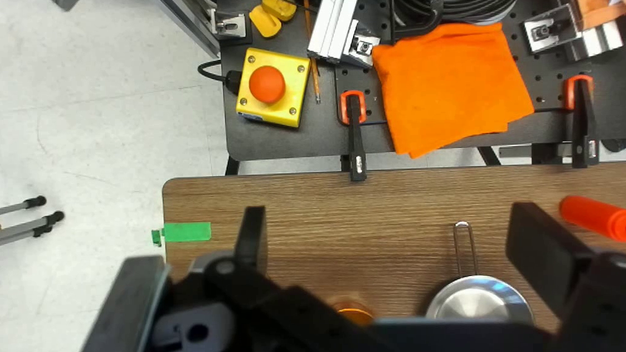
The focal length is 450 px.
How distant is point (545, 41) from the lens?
518 mm

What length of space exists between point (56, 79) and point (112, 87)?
6.45 inches

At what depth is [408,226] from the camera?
56.0 centimetres

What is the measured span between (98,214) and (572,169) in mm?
1188

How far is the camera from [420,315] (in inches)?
22.41

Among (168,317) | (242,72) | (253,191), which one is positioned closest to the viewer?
(168,317)

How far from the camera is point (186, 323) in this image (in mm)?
109

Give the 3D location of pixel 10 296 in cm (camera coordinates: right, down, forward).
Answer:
(-87.2, 34.7, 127.7)

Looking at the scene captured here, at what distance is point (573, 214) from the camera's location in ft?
1.733

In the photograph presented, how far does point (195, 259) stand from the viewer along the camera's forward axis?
570 mm

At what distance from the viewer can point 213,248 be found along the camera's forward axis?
0.569 m

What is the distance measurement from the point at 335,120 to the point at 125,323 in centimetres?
47.4

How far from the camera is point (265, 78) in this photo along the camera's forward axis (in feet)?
1.496

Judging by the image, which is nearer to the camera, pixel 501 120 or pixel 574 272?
pixel 574 272

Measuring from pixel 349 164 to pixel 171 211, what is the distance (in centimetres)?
23.5

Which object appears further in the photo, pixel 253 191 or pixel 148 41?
pixel 148 41

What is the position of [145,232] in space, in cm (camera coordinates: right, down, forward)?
(-48.1, 16.2, 127.5)

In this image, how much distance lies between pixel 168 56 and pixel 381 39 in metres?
0.878

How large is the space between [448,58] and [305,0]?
7.20 inches

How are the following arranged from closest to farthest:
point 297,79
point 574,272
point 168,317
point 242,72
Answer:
point 168,317 < point 574,272 < point 297,79 < point 242,72

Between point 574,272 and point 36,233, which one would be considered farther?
point 36,233

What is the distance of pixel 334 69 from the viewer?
1.769 ft

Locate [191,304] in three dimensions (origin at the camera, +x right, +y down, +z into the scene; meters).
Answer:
(-0.030, 0.032, 0.109)
